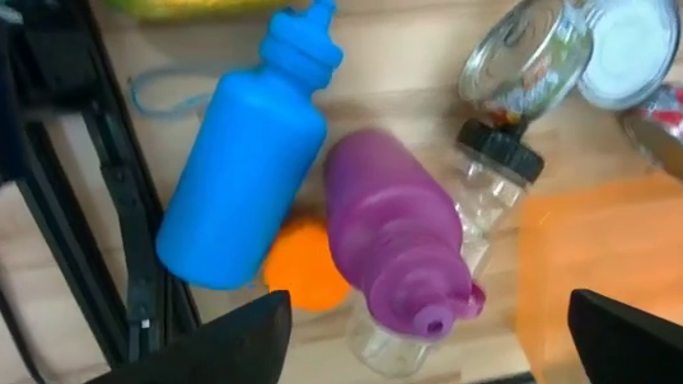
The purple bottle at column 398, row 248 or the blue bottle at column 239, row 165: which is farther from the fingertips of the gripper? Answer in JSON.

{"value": "blue bottle"}

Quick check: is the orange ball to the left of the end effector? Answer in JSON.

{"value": true}

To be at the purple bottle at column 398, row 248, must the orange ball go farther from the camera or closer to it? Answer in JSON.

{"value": "closer"}

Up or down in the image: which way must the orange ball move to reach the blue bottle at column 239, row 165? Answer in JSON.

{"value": "up"}

